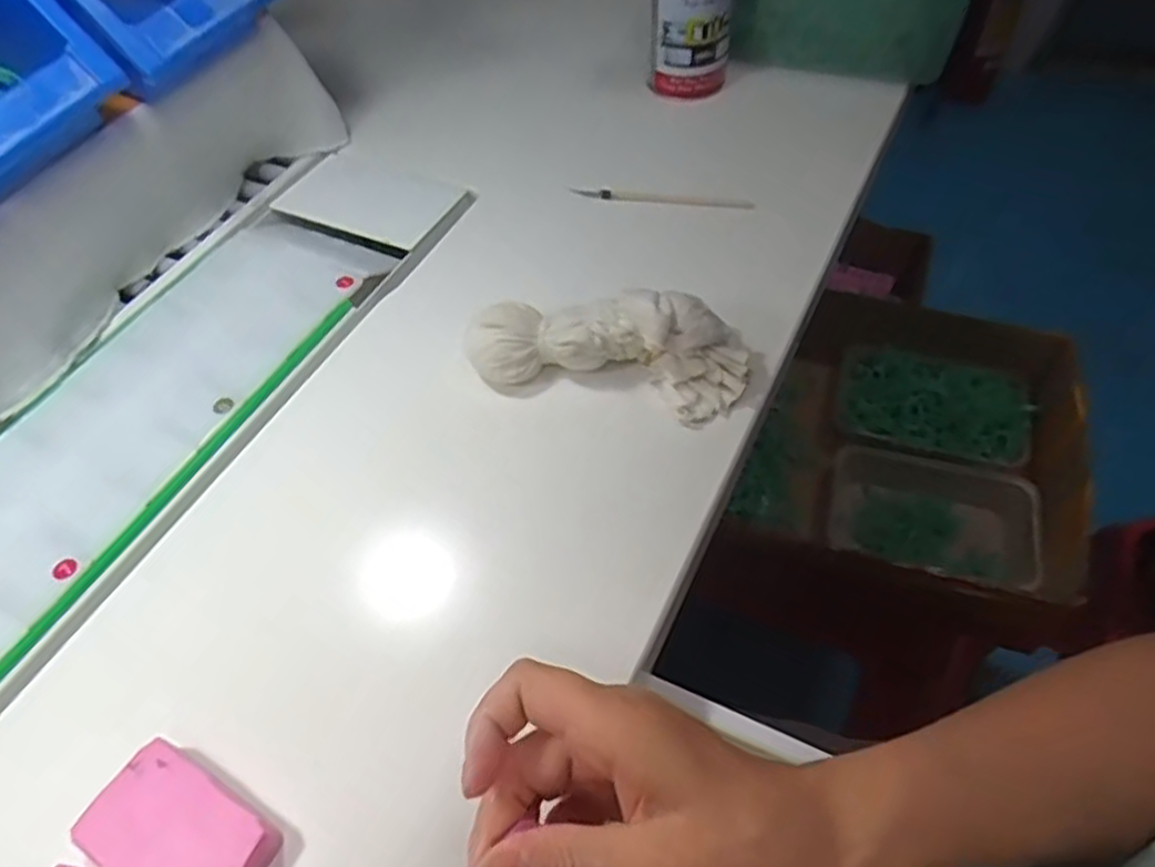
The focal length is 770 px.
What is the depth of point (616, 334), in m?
0.413
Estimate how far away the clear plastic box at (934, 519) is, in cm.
66.6
